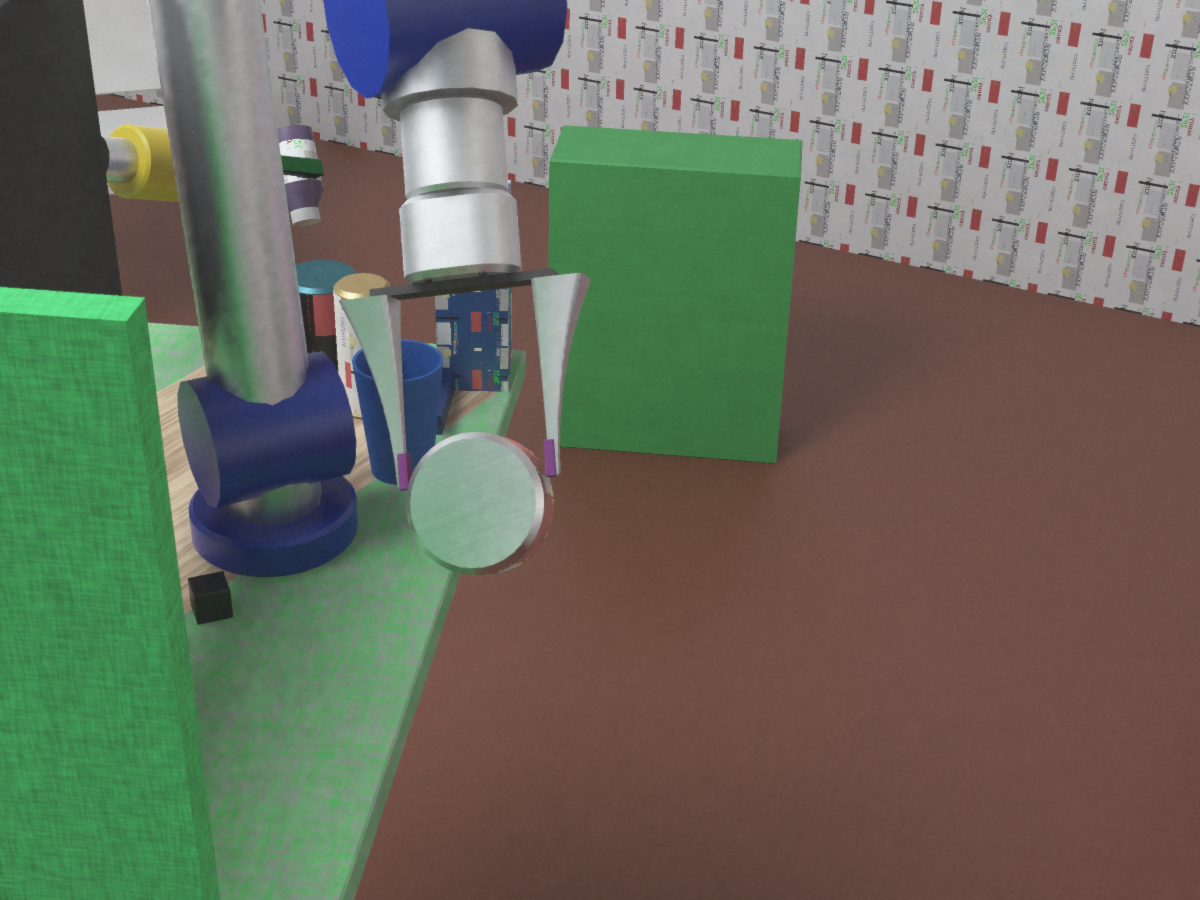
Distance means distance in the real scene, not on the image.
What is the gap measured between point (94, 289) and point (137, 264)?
2.900 m

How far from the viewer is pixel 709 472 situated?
3.364 metres

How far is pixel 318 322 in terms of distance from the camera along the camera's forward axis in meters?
1.664

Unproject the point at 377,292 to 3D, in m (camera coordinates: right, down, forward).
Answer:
(-0.135, -0.096, 1.046)

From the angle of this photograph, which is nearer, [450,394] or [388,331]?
[388,331]

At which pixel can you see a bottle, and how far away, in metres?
[296, 186], 1.815 metres

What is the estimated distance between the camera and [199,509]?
4.757 feet

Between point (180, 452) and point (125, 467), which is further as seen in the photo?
point (180, 452)

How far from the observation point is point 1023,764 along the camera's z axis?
2.645 metres

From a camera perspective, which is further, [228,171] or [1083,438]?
[1083,438]

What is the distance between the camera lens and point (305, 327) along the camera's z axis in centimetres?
166.9

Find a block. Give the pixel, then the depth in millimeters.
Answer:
(210, 597), 1360 millimeters

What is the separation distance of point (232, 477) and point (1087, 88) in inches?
115.60

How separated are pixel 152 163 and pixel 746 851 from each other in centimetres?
135.2

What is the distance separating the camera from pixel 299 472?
140.8cm

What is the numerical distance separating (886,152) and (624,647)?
1743mm

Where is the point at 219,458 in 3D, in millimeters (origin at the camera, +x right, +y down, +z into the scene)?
(-302, 7, 1363)

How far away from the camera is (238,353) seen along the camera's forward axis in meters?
1.364

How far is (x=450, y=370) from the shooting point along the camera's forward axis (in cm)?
169.7
